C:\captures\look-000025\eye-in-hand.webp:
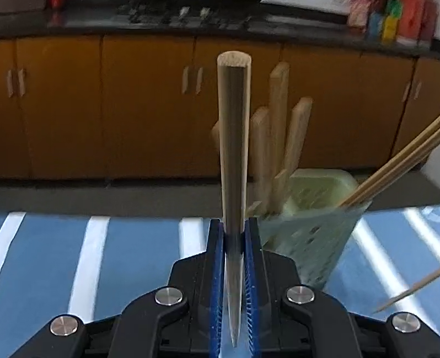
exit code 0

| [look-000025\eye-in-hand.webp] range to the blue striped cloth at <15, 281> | 0.34 m |
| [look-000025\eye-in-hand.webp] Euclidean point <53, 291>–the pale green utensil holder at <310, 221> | 0.29 m |
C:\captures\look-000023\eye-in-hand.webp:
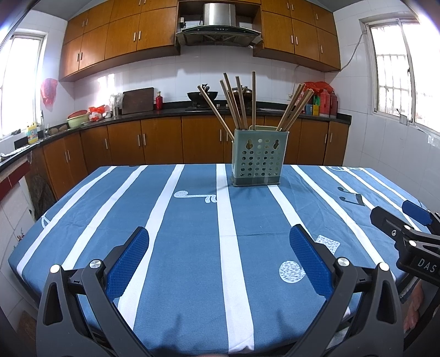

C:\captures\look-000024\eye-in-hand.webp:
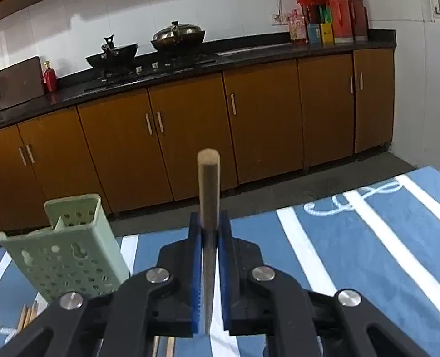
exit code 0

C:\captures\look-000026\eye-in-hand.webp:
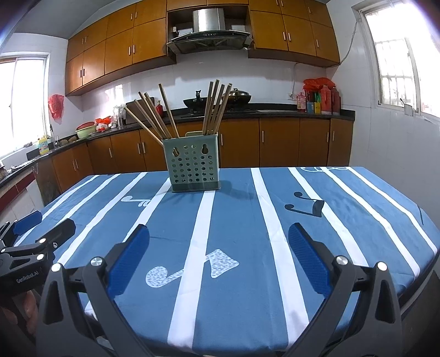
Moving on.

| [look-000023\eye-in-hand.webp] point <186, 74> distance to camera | 1.69 m |
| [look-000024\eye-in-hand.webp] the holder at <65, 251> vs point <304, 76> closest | the holder at <65, 251> |
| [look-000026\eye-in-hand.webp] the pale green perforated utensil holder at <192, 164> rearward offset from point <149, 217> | 0.07 m |
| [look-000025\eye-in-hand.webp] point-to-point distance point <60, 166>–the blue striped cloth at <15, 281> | 1.23 m |
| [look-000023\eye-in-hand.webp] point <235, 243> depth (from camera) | 0.25 m |
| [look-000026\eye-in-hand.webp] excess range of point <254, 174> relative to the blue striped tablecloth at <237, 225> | 0.22 m |
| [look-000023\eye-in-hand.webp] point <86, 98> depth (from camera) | 1.60 m |
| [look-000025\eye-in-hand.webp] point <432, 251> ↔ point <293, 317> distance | 0.51 m |
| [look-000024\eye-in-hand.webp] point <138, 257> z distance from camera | 0.40 m |
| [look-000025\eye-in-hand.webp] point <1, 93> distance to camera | 1.20 m |
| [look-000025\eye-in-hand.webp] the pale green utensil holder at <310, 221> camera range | 0.30 m |
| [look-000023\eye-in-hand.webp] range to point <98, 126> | 1.30 m |
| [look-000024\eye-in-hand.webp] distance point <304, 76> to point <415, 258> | 1.28 m |
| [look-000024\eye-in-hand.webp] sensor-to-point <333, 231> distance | 0.40 m |
